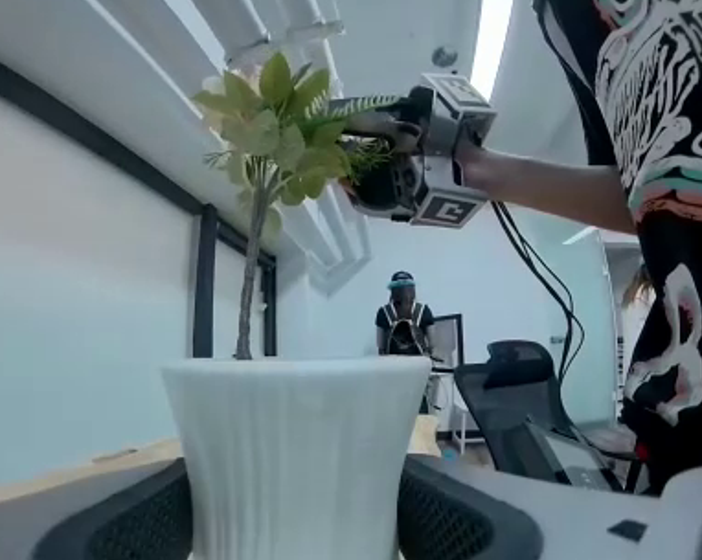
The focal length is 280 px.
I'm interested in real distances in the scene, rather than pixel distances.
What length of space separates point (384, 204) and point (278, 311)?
2029 millimetres

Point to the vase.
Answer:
(300, 542)

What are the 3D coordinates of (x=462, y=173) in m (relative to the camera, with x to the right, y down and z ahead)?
(0.106, -0.102, 0.262)

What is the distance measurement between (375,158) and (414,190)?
0.053 meters

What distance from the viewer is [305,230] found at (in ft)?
7.739

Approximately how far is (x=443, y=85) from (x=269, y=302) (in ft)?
6.860

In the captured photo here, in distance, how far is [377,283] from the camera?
3.049 m

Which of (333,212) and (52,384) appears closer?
(52,384)

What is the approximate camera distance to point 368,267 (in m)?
3.121

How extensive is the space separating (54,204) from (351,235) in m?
2.311

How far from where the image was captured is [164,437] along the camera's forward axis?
0.946 m

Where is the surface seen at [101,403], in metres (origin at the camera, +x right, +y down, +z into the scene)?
(-0.887, 0.421, 0.686)

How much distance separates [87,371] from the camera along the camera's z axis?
0.658 metres

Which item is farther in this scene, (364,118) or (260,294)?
(260,294)

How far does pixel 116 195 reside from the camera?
0.889 m

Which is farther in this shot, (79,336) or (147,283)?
(147,283)

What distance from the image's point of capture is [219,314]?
1.531m

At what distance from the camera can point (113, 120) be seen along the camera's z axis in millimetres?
753
